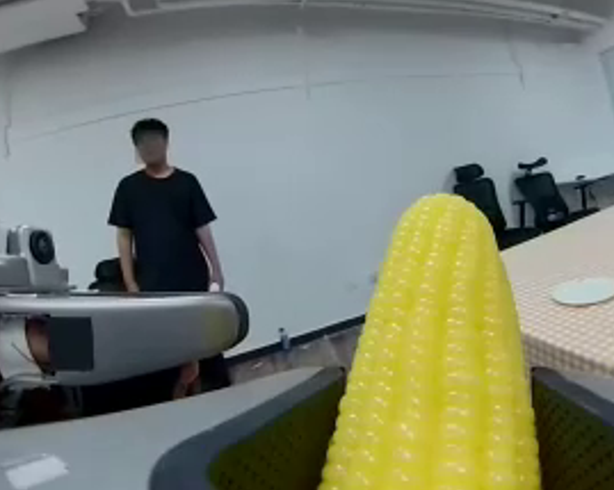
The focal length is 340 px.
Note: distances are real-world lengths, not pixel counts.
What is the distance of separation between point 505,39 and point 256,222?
3.311 meters

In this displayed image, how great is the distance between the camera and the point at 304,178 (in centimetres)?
287.5

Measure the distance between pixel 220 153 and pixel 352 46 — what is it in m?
1.501

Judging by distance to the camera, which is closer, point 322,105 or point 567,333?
point 567,333

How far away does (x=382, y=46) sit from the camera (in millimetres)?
2863

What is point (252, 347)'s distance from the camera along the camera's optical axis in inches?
114.48

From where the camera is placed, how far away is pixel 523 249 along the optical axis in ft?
3.467

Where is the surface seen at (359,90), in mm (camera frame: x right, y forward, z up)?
(405, 2870, 1372)

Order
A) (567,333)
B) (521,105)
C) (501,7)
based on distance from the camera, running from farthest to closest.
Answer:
(521,105) → (501,7) → (567,333)

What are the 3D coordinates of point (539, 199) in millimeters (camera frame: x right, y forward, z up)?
(2245, 2820, 405)

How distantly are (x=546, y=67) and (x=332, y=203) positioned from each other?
3124mm

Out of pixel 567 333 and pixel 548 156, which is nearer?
pixel 567 333

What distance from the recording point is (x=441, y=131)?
2.966 m

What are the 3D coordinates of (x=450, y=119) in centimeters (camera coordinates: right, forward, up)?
(133.6, 296.6, 121.5)

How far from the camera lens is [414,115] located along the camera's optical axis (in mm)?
2932

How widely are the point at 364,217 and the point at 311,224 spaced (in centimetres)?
44.7

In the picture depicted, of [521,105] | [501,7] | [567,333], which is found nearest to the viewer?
[567,333]

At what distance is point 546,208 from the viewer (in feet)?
9.185

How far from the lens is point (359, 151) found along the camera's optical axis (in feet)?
9.526

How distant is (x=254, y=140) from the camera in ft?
9.245

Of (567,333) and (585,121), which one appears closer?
(567,333)

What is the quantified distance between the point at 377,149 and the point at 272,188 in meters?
0.956

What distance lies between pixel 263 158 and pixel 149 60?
127.5 cm
